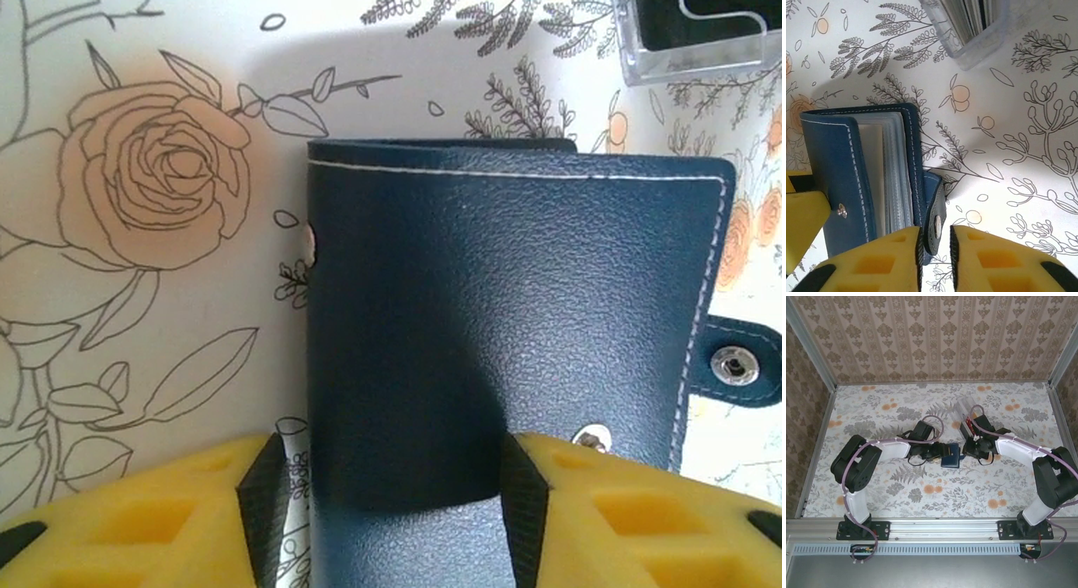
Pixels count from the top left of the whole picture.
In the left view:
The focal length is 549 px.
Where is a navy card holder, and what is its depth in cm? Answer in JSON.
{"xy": [506, 316], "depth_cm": 8.7}
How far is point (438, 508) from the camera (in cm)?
9.3
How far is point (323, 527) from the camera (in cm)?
9.6
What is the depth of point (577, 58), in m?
0.131
